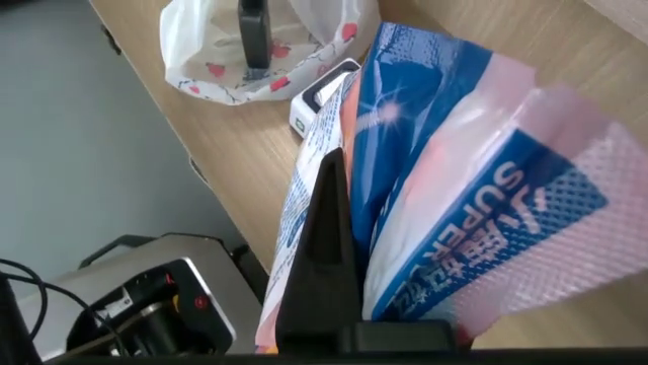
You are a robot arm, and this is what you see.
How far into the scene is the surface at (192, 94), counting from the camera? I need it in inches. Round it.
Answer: ~17 inches
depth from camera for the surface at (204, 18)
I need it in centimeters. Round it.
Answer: ~43 centimeters
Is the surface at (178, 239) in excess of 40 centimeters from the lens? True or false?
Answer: true
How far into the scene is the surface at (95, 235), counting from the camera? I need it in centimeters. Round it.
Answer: ~114 centimeters
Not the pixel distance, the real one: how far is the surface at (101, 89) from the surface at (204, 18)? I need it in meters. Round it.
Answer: ~1.23 meters
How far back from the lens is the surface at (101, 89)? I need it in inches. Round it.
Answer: ~54 inches
